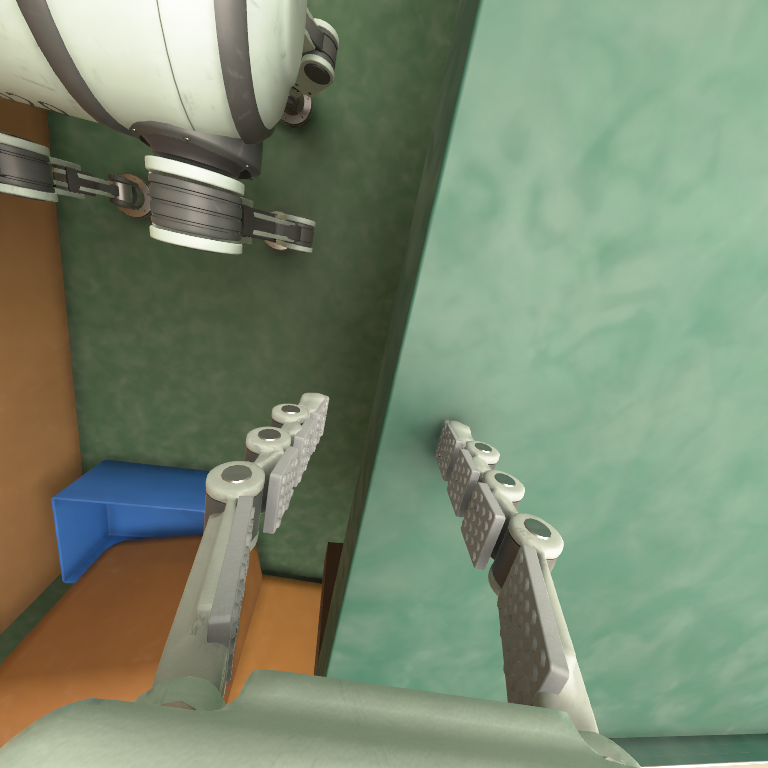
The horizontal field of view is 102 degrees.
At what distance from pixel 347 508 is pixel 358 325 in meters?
0.66

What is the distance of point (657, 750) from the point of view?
289 millimetres

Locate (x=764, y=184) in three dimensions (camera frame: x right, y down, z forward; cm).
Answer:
(17.5, -9.2, 14.1)

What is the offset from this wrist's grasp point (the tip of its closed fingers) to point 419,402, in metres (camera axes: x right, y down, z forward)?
(0.019, -0.018, 0.011)

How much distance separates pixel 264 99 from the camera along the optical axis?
277 millimetres

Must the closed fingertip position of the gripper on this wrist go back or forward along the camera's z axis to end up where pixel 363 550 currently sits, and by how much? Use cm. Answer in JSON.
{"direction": "forward", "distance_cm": 3.9}

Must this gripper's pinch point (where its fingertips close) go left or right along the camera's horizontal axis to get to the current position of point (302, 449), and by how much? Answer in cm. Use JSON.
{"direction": "left", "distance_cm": 3.0}

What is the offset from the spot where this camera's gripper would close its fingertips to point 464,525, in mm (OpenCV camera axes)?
(30, 24, -34)

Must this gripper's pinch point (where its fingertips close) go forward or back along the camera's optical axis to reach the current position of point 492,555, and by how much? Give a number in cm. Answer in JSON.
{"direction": "back", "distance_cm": 4.2}

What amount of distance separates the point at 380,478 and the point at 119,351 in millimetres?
1025

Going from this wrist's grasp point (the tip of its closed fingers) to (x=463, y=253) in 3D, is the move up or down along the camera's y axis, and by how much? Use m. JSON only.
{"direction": "up", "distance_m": 0.086}

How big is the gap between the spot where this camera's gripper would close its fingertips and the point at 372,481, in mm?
36

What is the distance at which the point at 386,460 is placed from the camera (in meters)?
0.17

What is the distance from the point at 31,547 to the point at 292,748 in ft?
4.27

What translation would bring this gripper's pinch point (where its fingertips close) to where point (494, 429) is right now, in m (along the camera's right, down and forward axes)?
(0.061, -0.003, 0.021)

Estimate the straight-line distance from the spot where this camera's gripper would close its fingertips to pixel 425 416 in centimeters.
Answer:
2.8

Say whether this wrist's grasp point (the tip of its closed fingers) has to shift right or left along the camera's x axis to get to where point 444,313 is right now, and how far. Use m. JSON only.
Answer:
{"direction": "right", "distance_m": 0.029}

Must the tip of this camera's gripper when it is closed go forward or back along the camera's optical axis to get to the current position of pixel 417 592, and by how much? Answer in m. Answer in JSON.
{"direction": "forward", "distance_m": 0.055}

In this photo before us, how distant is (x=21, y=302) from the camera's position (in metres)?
0.70

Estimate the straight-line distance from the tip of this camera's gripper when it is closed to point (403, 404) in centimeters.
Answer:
2.3
